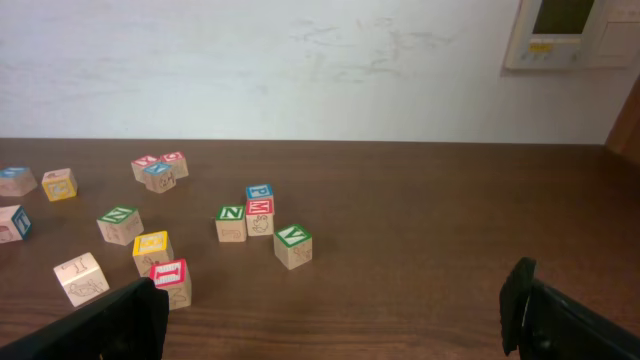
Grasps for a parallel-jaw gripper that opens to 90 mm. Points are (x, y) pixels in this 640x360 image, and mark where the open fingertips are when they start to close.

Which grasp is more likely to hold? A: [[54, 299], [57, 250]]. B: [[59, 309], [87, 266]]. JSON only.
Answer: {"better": "B", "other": "finger_hits_object"}

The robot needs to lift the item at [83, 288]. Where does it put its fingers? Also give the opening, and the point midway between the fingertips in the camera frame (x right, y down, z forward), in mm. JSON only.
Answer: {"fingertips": [[47, 310], [124, 277]], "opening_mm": 61, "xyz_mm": [-211, 105, 297]}

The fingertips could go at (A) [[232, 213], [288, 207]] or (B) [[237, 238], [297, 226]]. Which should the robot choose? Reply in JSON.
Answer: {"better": "A", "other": "finger_hits_object"}

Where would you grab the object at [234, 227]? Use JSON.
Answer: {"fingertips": [[212, 223], [282, 213]]}

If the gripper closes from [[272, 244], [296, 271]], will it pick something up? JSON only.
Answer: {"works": true}

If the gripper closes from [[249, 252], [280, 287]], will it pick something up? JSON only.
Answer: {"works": false, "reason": "misses"}

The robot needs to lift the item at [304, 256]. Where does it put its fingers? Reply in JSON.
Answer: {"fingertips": [[271, 262], [313, 243]]}

